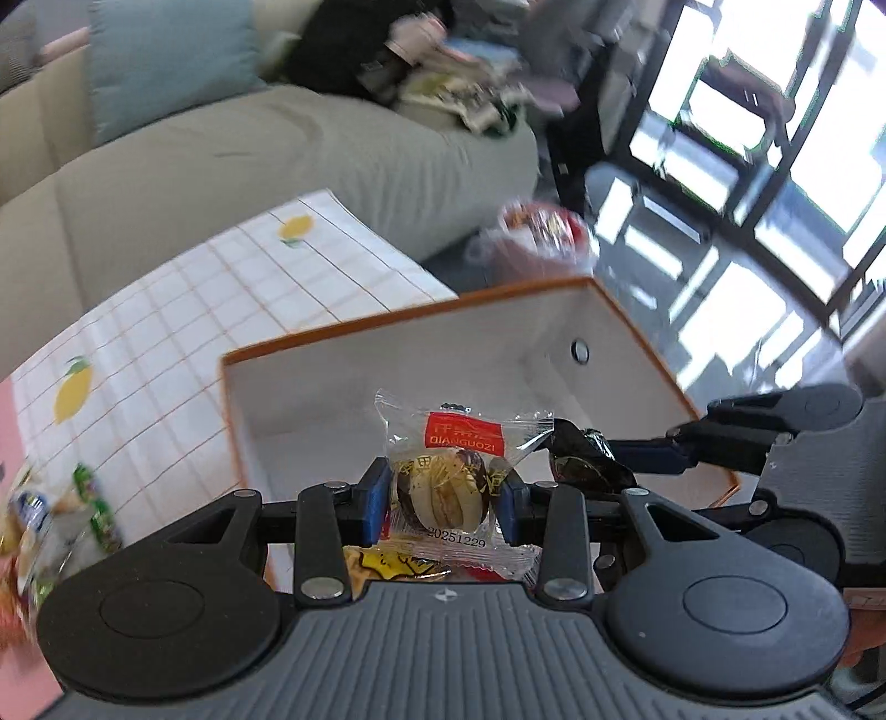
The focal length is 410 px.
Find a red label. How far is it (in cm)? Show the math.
Pixel: (447, 428)
Edges: (426, 428), (503, 438)
Span in pixels = √((503 - 426)² + (438 - 428)²) = 78 px
True span ≈ 2.6 cm
Depth = focal length · true span / span in pixels = 410 · 2.6 / 78 = 13.7 cm
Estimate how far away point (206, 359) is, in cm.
33.7
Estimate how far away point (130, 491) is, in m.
0.25
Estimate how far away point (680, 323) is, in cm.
151.3
